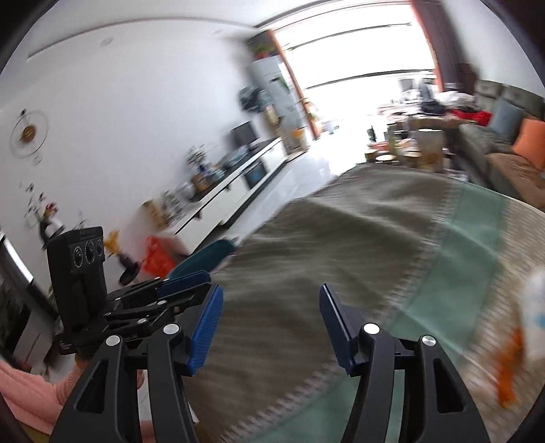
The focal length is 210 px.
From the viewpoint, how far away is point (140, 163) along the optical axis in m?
1.567

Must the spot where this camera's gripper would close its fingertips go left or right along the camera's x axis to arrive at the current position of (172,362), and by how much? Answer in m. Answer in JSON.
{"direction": "left", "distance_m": 0.034}

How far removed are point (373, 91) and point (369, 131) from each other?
3.283m

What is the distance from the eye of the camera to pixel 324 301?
0.103 metres

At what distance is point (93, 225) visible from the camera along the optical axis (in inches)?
48.49

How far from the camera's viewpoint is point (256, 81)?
276.5cm

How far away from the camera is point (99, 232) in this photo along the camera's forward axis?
16.3 cm

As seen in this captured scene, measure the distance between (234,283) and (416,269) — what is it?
0.707 ft

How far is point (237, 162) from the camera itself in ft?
7.577

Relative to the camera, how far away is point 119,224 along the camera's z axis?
1427 mm

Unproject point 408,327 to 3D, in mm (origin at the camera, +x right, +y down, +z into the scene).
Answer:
(119, 79, 136)

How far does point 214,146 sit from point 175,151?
1.827 ft

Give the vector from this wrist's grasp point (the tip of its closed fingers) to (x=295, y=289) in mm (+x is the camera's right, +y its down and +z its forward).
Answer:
(27, 21, 86)

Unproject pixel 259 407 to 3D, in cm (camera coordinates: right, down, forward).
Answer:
(-0.9, 14.8, 13.4)

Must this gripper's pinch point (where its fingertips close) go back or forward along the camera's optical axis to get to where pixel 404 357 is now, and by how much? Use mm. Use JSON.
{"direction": "back", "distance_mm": 72}

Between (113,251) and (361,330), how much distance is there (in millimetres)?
1703

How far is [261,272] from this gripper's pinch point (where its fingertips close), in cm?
13.3

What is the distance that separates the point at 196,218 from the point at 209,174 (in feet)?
1.833

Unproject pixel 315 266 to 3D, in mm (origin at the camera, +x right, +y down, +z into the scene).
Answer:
(53, 36, 232)

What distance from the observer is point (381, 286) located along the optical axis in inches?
7.19

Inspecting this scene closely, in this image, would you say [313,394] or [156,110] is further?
[156,110]

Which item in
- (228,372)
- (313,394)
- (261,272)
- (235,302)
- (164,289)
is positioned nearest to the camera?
(313,394)

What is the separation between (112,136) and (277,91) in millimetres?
2472

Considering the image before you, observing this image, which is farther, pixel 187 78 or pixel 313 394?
pixel 187 78

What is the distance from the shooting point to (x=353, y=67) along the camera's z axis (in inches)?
125.58

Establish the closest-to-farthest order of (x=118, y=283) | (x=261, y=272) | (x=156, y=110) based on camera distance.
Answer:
(x=261, y=272), (x=118, y=283), (x=156, y=110)

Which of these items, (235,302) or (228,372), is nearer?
(228,372)
